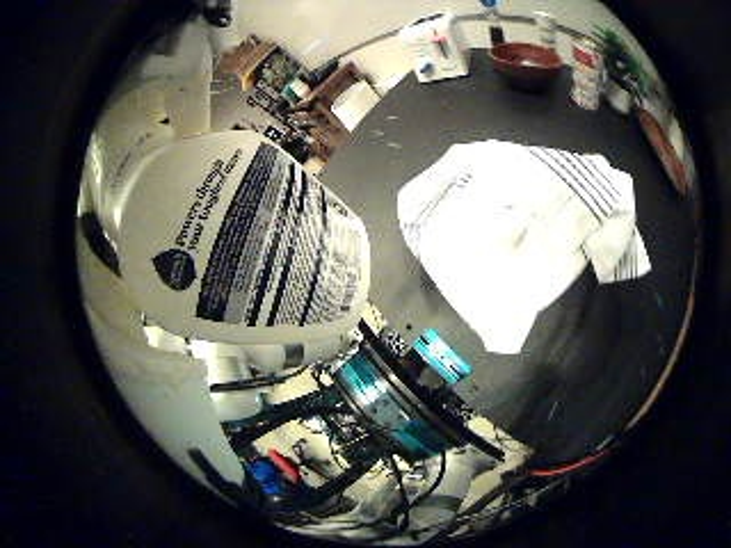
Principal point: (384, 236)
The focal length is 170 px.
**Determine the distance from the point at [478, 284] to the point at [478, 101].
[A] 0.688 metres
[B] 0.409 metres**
B

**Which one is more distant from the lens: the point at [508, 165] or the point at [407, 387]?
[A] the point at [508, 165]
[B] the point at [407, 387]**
B

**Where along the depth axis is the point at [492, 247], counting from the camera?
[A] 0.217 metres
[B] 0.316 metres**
A

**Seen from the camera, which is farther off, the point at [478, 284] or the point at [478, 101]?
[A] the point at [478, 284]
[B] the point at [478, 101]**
B

